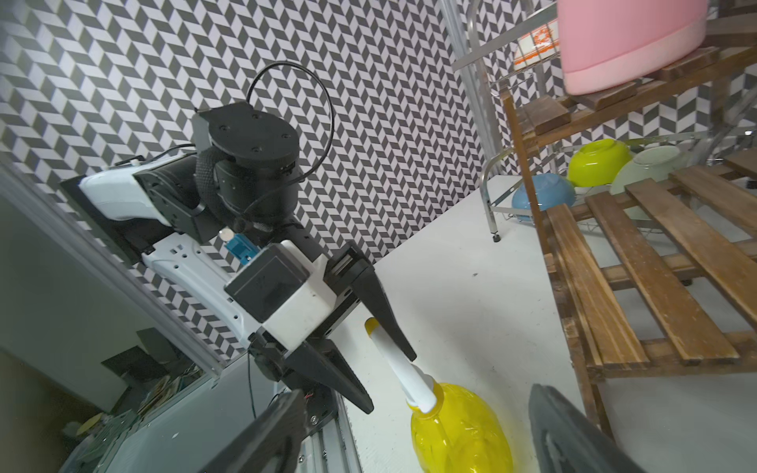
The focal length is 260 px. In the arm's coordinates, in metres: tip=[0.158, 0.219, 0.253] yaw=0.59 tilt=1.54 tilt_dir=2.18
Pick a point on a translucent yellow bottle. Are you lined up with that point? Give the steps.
Translucent yellow bottle: pixel (458, 437)
Spot straight below the gripper: below the image
Offset right in the image ≈ -0.016 m
Offset up in the image ≈ 0.070 m
Image right, in the arm's axes = (cos(yaw), sin(yaw)) = (cos(0.59), sin(0.59)) = (0.831, 0.556)
Image up, in the arm's axes = (-sin(yaw), cos(yaw)) = (-0.556, 0.831)
Move = offset right · image right + offset up · image up = -0.016 · (0.831, 0.556) + 0.070 · (-0.556, 0.831) = (-0.052, 0.049) m
Goal = tip + move = (0.158, 0.219) + (-0.052, 0.049) = (0.106, 0.268) m
Length of the move = √((-0.052)² + 0.049²) = 0.071 m
Lined up (within 0.02 m)? 0.071 ≥ 0.02, so no
